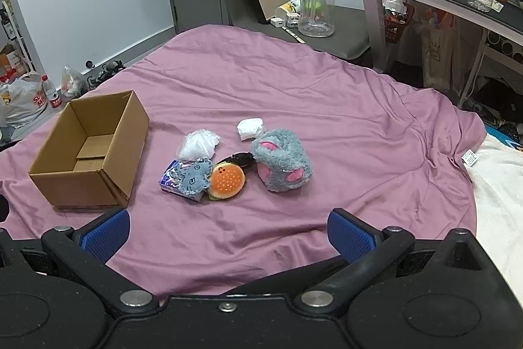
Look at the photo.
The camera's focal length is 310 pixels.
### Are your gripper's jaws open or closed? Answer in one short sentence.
My gripper's jaws are open.

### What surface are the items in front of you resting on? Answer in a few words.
A wrinkled pinkish-purple sheet

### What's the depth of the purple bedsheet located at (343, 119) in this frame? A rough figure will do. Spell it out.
Fifty-three centimetres

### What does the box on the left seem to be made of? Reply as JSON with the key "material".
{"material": "cardboard"}

